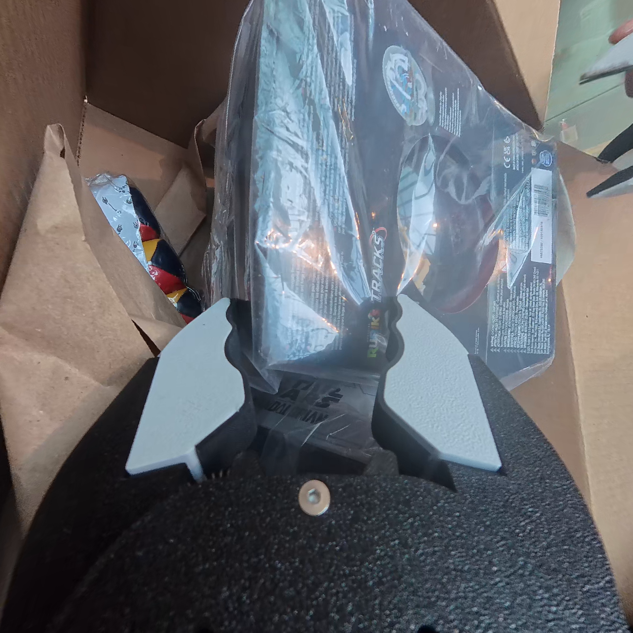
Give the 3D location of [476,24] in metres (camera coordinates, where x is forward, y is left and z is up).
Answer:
(0.181, -0.109, 0.200)

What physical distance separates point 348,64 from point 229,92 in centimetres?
6.1

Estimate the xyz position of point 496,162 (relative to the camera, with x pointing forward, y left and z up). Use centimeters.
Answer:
(19.0, -12.8, 11.1)

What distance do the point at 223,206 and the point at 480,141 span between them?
0.583 feet

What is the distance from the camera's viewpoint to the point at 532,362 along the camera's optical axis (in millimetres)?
213

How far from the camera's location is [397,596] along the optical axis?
0.039 m

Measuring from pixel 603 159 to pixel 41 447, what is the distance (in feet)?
1.642

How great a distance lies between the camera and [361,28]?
0.410ft

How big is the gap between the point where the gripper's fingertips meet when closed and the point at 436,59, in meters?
0.156

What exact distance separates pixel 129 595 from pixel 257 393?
138mm

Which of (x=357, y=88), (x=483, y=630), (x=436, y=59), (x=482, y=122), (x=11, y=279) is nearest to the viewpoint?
(x=483, y=630)

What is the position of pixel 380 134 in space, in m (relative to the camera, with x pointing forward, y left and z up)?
(0.133, -0.032, 0.091)

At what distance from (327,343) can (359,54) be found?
0.136m

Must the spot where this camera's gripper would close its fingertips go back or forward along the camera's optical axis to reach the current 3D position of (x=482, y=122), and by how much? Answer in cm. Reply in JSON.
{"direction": "forward", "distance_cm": 3.7}

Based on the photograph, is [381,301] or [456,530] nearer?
[456,530]

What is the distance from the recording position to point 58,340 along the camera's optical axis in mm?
84

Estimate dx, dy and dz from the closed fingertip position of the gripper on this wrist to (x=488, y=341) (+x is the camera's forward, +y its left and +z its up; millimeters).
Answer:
(55, -129, -28)

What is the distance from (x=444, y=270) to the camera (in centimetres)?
17.5

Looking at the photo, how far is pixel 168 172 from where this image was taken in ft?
0.905

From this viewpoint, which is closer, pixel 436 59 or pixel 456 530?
pixel 456 530

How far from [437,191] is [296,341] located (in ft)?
0.428

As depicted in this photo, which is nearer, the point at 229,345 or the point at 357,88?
the point at 229,345

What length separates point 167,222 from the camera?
0.880 ft

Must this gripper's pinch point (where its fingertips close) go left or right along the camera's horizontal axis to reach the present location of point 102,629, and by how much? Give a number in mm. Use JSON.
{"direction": "left", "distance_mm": 29}

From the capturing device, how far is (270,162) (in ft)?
0.351

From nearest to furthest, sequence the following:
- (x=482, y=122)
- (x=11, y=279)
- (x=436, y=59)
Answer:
(x=11, y=279) < (x=436, y=59) < (x=482, y=122)

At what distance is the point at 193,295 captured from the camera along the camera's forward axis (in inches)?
9.26
